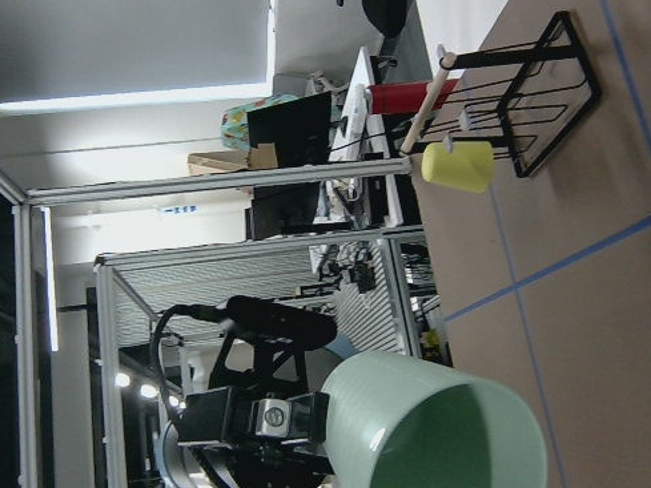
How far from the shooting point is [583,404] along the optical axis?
2.881 ft

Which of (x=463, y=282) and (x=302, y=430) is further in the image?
(x=463, y=282)

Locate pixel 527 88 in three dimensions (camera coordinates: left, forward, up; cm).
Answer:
(-29.5, 91.0, 22.8)

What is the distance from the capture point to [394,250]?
208.7 cm

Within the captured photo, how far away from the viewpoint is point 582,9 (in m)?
0.760

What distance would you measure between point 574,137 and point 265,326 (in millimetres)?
560

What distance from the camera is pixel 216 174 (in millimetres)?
1437

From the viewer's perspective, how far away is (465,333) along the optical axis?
130.3cm

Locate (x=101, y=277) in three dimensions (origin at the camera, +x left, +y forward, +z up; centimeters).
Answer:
(76.1, 205.5, -11.3)

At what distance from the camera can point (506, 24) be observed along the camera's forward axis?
0.954m

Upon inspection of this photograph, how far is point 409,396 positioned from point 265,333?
22.4 centimetres

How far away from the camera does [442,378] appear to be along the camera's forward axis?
231mm

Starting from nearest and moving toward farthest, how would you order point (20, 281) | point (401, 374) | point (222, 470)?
point (401, 374) < point (222, 470) < point (20, 281)

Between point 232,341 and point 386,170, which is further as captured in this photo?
point 386,170

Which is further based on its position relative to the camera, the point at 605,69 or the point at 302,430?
the point at 605,69

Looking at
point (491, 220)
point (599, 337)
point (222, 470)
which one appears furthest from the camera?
point (491, 220)

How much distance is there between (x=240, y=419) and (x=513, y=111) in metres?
0.791

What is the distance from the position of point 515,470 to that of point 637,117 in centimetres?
55.6

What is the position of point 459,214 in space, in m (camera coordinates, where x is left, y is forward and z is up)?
(-0.268, 1.241, 0.059)

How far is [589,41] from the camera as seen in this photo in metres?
0.753

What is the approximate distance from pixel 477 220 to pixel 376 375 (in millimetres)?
943

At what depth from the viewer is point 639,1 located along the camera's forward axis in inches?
26.00

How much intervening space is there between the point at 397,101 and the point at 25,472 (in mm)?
1111
